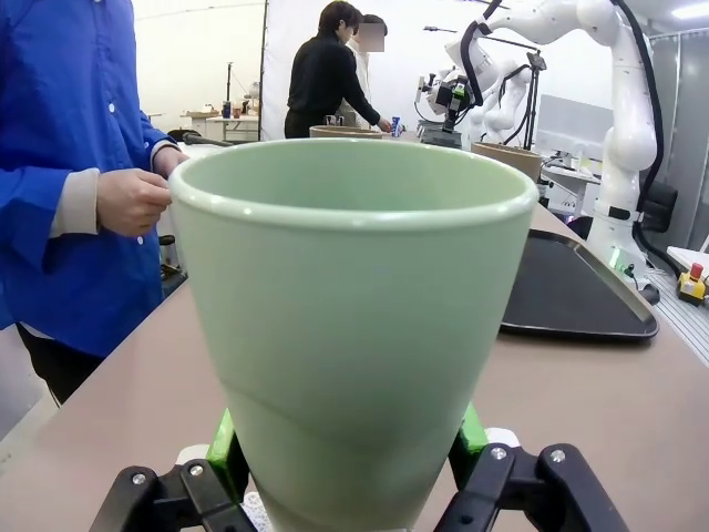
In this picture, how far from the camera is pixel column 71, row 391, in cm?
about 51.5 cm
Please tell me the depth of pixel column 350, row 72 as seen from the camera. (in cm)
about 191.2 cm
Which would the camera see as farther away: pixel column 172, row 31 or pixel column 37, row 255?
pixel column 172, row 31
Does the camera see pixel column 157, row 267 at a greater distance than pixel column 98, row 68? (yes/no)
yes
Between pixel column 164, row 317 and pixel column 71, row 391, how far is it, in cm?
about 35.6 cm
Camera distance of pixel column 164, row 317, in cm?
about 34.8 cm
